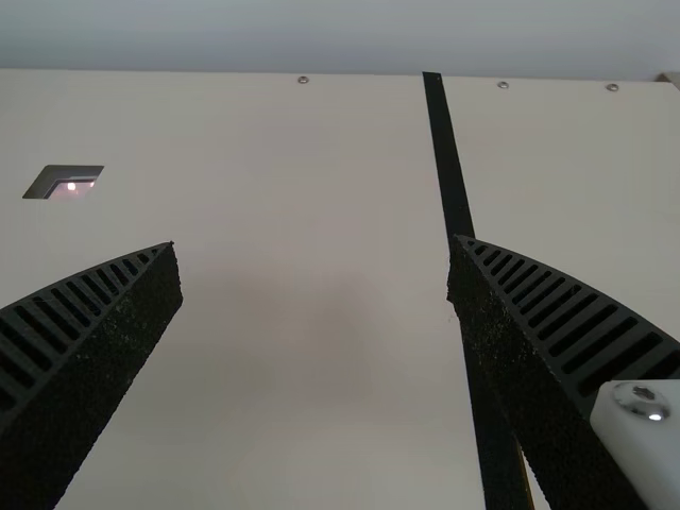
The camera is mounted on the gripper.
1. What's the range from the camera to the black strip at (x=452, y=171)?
424 mm
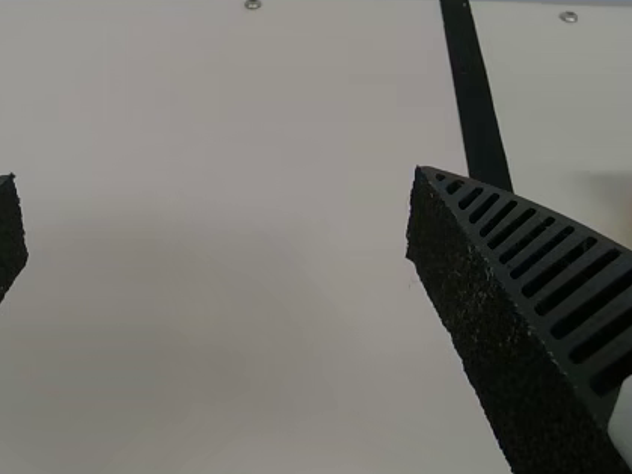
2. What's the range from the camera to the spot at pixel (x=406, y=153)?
384 mm
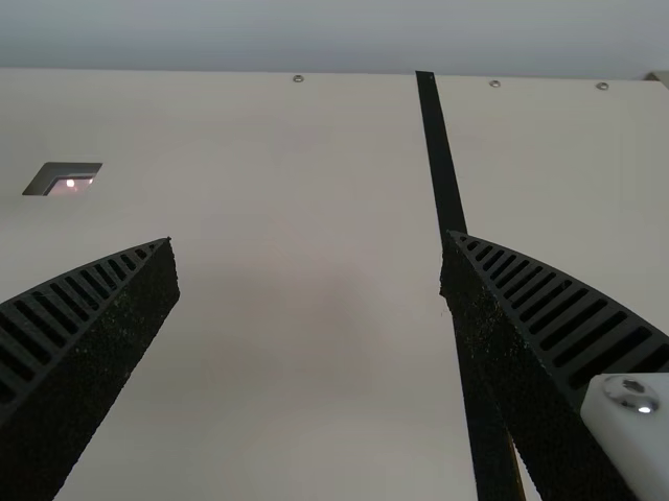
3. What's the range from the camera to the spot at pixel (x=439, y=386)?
283 mm
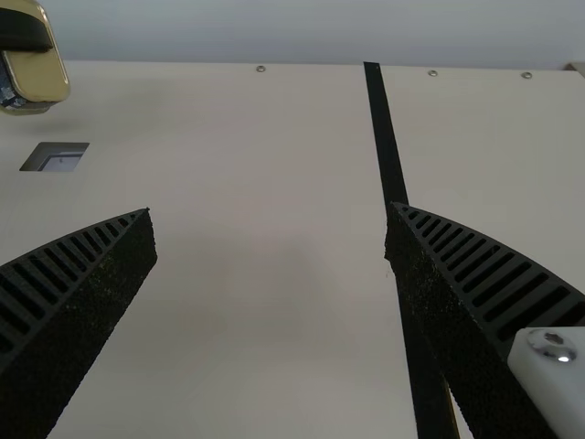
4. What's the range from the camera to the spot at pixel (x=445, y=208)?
368 mm
